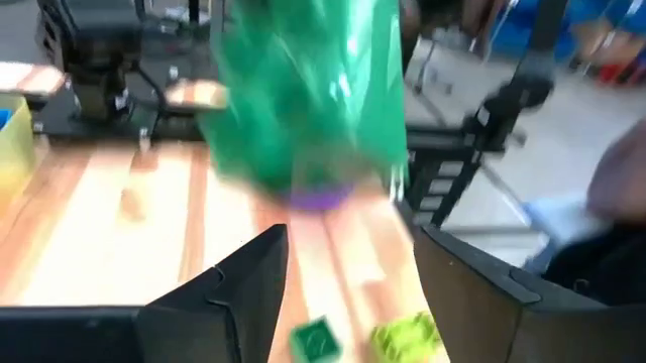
1. Need depth of the smaller square green brick at pixel (313, 342) from the camera. In centimeters, please. Tell me briefly.
Depth: 25.4 cm.
2. Before approaching the smaller square green brick at pixel (313, 342), how far must I move horizontally and vertically to be lined up? In centimeters, please. Reply in plain English.
2.0 cm to the left and 14.7 cm down, then it's aligned.
